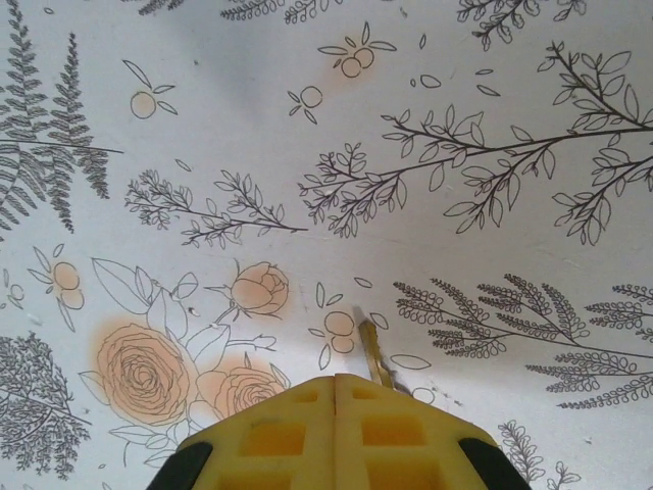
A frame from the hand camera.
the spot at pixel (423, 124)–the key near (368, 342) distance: 62mm
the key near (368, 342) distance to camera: 116mm
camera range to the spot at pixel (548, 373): 106mm
